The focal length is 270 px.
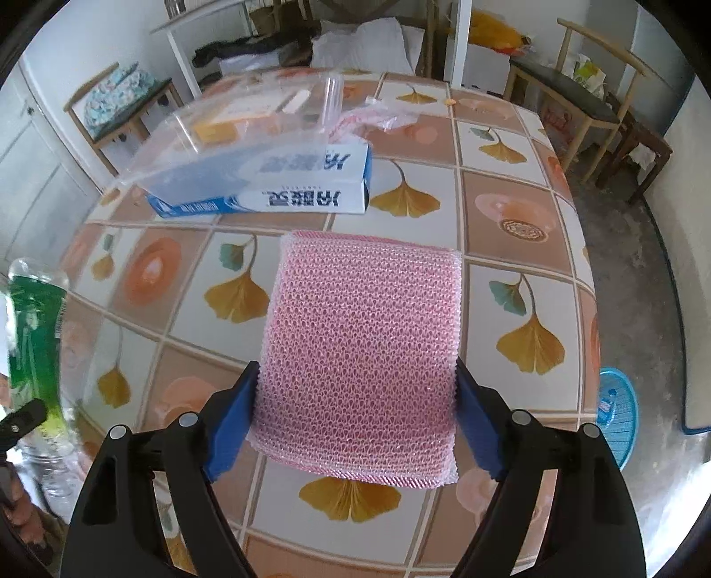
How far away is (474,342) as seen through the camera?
14.9 centimetres

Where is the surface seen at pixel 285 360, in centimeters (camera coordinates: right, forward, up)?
(-2.6, 10.4, -2.6)

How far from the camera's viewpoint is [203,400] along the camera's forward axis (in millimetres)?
144

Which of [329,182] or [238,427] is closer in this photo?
[238,427]

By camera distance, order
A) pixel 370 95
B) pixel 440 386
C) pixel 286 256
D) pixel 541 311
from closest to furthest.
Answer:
pixel 440 386, pixel 286 256, pixel 541 311, pixel 370 95

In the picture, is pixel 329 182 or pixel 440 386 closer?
pixel 440 386

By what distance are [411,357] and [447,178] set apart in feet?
0.57

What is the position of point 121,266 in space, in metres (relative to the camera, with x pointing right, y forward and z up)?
(-0.229, 0.200, 0.027)

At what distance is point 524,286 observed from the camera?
161 millimetres

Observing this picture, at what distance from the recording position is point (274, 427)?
97 millimetres

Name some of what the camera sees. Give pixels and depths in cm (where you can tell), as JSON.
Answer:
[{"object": "pink foam net sheet", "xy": [360, 334]}, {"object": "clear plastic bag", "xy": [249, 119]}, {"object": "crumpled pink wrapper", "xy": [369, 118], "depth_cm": 21.3}, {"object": "blue basket", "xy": [617, 414]}]

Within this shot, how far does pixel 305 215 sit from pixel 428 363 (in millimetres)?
146

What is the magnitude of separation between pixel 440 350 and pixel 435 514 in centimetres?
9.7

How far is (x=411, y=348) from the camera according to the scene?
103 mm

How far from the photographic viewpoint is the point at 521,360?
0.460 feet

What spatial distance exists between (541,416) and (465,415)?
8.6cm

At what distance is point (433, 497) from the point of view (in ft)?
0.37

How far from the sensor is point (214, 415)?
0.07m
